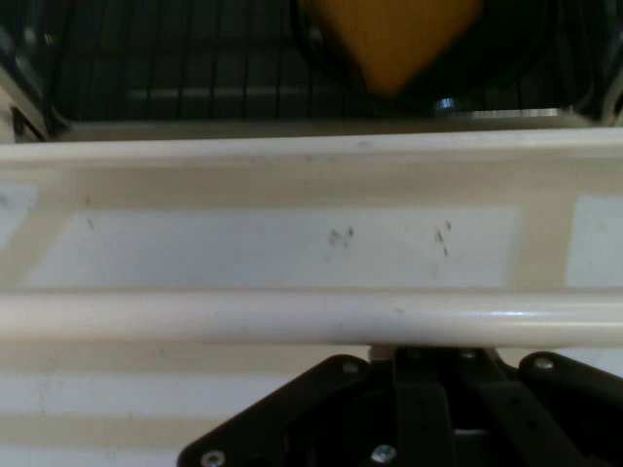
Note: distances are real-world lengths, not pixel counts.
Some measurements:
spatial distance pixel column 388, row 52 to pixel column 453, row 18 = 0.048 metres.
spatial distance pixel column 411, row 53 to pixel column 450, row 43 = 0.029 metres.
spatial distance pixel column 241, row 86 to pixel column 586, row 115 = 0.245 metres.
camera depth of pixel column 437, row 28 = 0.383 metres.
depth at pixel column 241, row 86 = 0.451 metres.
